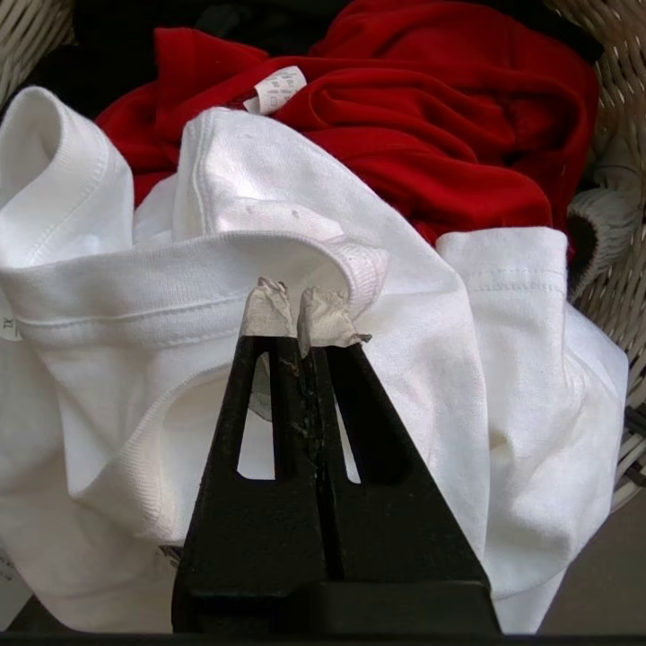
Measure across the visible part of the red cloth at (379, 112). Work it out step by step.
Actual size: about 18.9 cm
Endpoints: (153, 82), (588, 140)
Apparent size = sqrt((588 - 153)^2 + (140 - 82)^2) = 439 px
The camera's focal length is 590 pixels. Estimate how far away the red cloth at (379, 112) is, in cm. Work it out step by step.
Depth = focal length * actual size / apparent size = 590 * 18.9 / 439 = 25.4 cm
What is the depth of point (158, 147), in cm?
24.0
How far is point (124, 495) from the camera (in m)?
0.161
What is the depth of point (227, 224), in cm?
17.1
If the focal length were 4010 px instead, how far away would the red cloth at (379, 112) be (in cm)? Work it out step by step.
Depth = focal length * actual size / apparent size = 4010 * 18.9 / 439 = 172.6 cm
